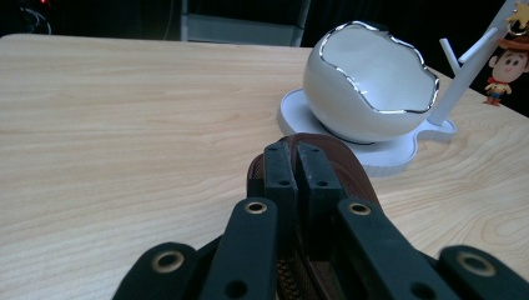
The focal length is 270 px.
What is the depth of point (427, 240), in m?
0.227
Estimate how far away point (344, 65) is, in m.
0.310
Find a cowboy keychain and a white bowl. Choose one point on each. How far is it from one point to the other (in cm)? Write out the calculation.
Cowboy keychain: pixel (509, 64), depth ≈ 28.7 cm
White bowl: pixel (372, 84), depth ≈ 32.5 cm
Difference in the image plane ≈ 13.2 cm
Depth difference = 32.5 - 28.7 = 3.8 cm
Distance = sqrt(difference in the image plane^2 + depth difference^2) = sqrt(13.2^2 + 3.8^2) = 13.7 cm
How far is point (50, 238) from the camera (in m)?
0.168
